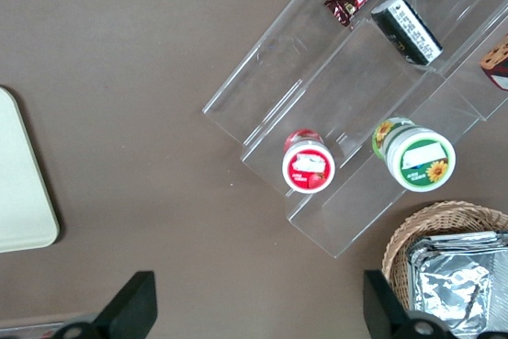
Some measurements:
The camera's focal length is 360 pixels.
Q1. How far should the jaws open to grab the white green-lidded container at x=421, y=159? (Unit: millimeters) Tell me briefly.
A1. Looks like 52 millimeters.

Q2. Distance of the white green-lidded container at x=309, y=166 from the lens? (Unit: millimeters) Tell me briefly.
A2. About 368 millimeters from the camera.

